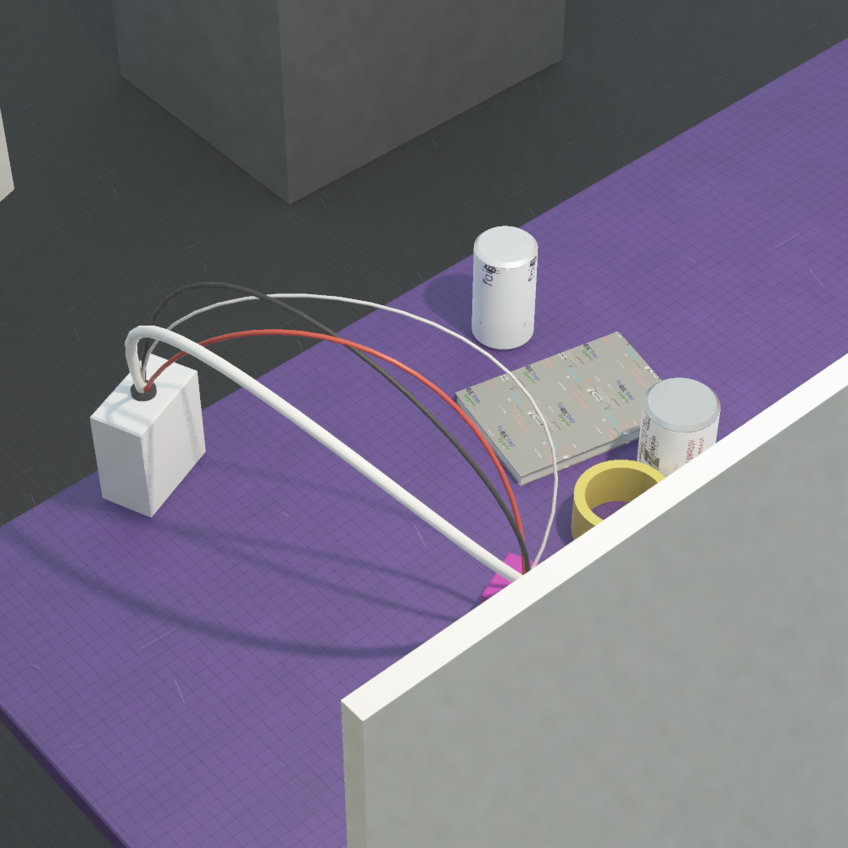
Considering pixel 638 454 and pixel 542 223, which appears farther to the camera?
pixel 542 223

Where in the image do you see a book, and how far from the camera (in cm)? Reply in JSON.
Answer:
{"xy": [571, 403], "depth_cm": 213.6}

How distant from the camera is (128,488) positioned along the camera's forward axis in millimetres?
2027

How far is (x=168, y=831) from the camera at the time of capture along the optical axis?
5.868 ft

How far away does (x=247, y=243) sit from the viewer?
3296mm

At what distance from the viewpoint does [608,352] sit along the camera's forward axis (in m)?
2.190

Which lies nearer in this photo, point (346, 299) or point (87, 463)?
point (346, 299)

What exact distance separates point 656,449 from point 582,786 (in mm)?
584

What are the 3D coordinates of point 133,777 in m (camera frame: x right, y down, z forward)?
(-0.254, 0.309, 1.828)

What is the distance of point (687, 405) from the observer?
1.998m

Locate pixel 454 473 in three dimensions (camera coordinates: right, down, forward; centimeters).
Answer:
(3.1, 5.0, 208.6)

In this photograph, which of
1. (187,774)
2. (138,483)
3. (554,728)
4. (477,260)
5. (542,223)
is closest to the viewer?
(554,728)

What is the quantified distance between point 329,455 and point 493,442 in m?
0.165

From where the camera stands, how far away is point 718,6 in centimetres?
376.2

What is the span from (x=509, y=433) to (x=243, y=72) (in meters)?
1.340

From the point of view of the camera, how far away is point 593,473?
202.0 centimetres

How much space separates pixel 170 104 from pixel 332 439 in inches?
73.39

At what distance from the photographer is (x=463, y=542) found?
1.808m
